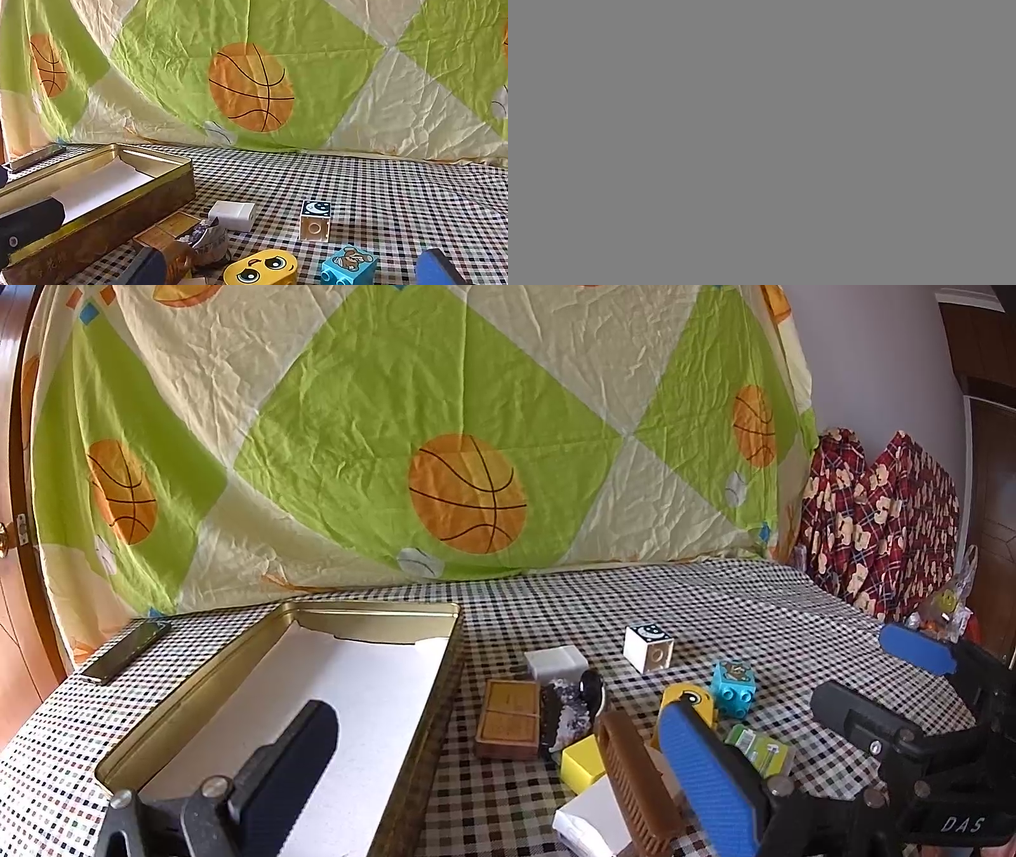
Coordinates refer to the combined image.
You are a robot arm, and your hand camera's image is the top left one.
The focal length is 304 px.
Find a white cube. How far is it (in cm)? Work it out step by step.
Location: (316, 221)
Endpoints: (313, 242), (317, 200)
Size in pixels = √((317 - 313)² + (242 - 200)²) = 42 px
Real size ≈ 4.5 cm
Depth = focal length · real size / size in pixels = 304 · 4.5 / 42 = 32.6 cm
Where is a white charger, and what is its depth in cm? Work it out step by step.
Location: (233, 214)
Endpoints: (208, 215), (255, 218)
Size in pixels = √((255 - 208)² + (218 - 215)²) = 47 px
Real size ≈ 5.2 cm
Depth = focal length · real size / size in pixels = 304 · 5.2 / 47 = 33.6 cm
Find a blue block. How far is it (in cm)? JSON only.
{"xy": [348, 273], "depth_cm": 22.1}
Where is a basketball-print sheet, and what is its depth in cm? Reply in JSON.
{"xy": [287, 11], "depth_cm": 46.6}
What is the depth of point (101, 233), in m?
0.255
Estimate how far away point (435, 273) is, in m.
0.095
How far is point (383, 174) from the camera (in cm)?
48.9
